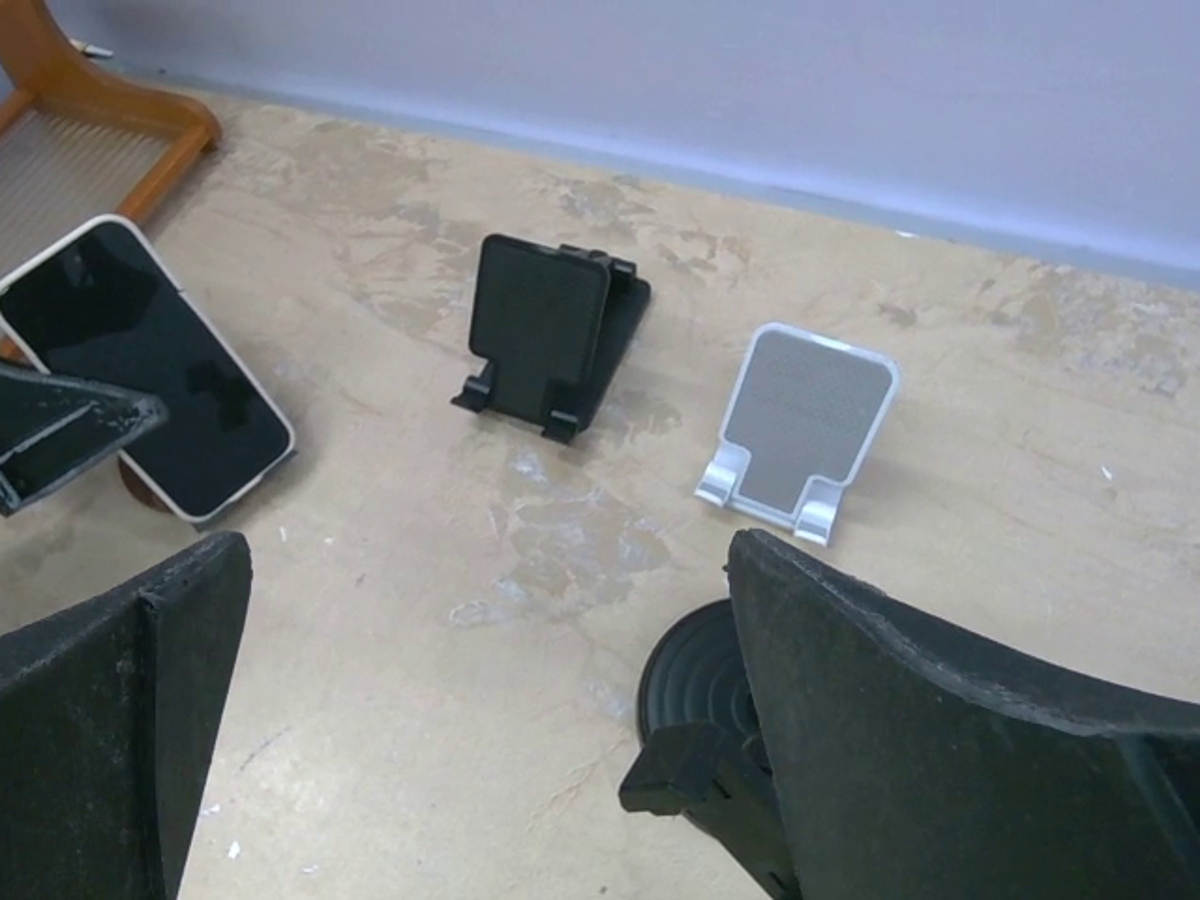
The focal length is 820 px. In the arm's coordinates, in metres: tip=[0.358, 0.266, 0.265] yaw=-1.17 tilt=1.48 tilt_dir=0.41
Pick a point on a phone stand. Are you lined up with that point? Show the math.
Phone stand: at (561, 299)
Spot straight below the gripper: (557, 808)
Offset right in the image ≈ 0.014 m
Offset up in the image ≈ 0.221 m
Image right, in the arm's axes = (cos(yaw), sin(yaw)) = (cos(-1.17), sin(-1.17)) = (0.390, -0.921)
Image up, in the arm's axes = (-sin(yaw), cos(yaw)) = (0.921, 0.390)
Move = offset right × image right + offset up × image up = 0.014 × (0.390, -0.921) + 0.221 × (0.921, 0.390) = (0.209, 0.073) m
New position = tip + move = (0.358, 0.266) + (0.209, 0.073) = (0.567, 0.339) m
Length of the move = √(0.209² + 0.073²) = 0.221 m
Lined up (within 0.02 m)? 0.221 ≥ 0.02, so no
